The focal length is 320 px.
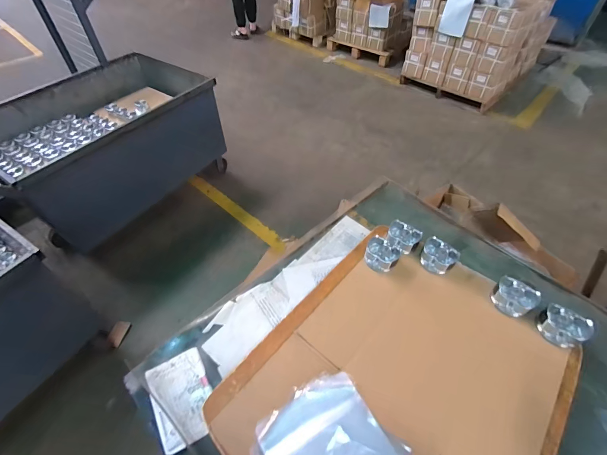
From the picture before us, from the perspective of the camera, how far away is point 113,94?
186.3 cm

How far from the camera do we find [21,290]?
1020 mm

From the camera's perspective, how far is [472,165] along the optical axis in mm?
2215

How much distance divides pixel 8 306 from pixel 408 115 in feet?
8.551

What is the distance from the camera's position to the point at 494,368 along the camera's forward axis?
0.618 metres

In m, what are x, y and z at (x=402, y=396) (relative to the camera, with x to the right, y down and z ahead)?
(0.186, 0.319, 0.600)

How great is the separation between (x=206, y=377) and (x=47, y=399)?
1086mm

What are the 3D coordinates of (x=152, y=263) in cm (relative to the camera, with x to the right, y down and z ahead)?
(-81.6, 19.5, 171.6)

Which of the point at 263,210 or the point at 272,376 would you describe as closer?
the point at 272,376

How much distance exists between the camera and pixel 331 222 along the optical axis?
0.874 metres

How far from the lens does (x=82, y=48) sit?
2231 mm

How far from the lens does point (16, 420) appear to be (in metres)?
1.179

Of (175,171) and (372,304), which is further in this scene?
(175,171)

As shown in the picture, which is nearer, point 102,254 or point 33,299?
point 33,299

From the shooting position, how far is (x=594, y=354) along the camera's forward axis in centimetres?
64.0

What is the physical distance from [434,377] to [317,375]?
22.5 cm

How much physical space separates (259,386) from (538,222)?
1918 mm

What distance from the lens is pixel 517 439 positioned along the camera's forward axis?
535 mm

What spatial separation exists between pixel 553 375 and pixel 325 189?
1588mm

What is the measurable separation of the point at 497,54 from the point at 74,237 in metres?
2.906

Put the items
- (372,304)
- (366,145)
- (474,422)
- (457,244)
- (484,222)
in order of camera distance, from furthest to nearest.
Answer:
(366,145), (484,222), (457,244), (372,304), (474,422)

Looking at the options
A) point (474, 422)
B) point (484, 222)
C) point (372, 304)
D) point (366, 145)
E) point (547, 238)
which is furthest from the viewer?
point (366, 145)

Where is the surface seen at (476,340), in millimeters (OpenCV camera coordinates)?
(358, 234, 657)
